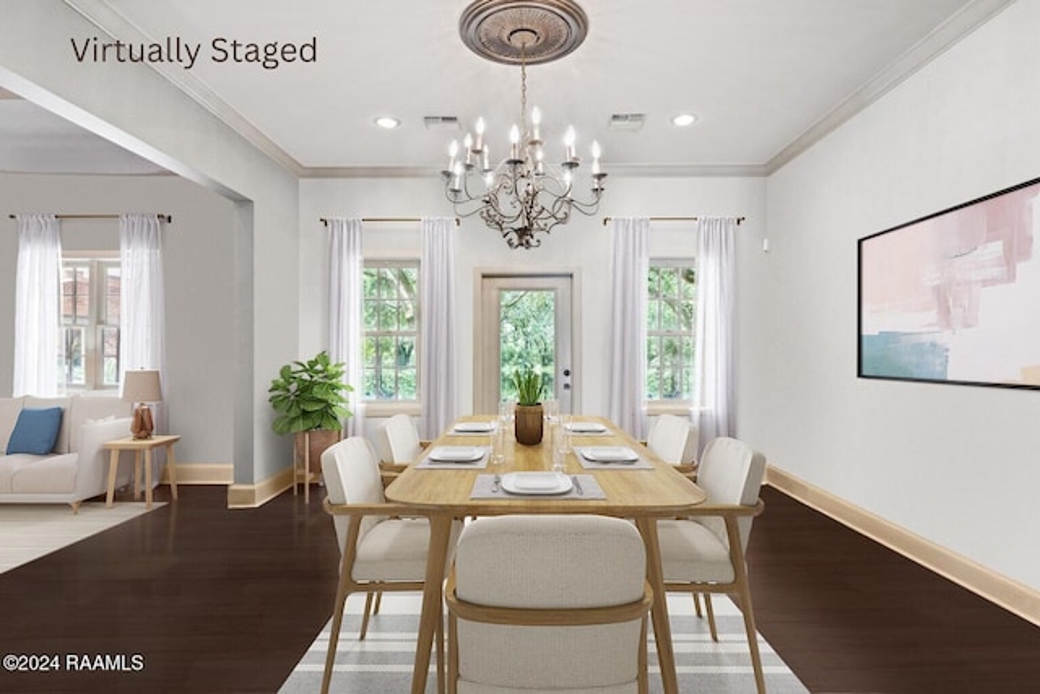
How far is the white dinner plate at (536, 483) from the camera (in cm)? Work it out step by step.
Edges: (500, 483), (573, 483)
Actual size ≈ 24.6 cm
Size in pixels = 573 − 500 = 73 px
Focal length ≈ 590 px
Depth = focal length × actual size ÷ size in pixels = 590 × 24.6 ÷ 73 = 198.8 cm
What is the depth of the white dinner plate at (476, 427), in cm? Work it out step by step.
Edges: (453, 428), (495, 426)
Actual size ≈ 24.0 cm
Size in pixels = √((495 − 453)² + (428 − 426)²) = 42 px
Depth = focal length × actual size ÷ size in pixels = 590 × 24.0 ÷ 42 = 337.1 cm
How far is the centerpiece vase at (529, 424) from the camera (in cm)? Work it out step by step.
Edges: (529, 404), (529, 446)
Actual size ≈ 19.5 cm
Size in pixels = 446 − 404 = 42 px
Depth = focal length × actual size ÷ size in pixels = 590 × 19.5 ÷ 42 = 273.9 cm
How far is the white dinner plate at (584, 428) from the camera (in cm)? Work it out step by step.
Edges: (565, 427), (607, 428)
Actual size ≈ 23.5 cm
Size in pixels = √((607 − 565)² + (428 − 427)²) = 42 px
Depth = focal length × actual size ÷ size in pixels = 590 × 23.5 ÷ 42 = 330.1 cm
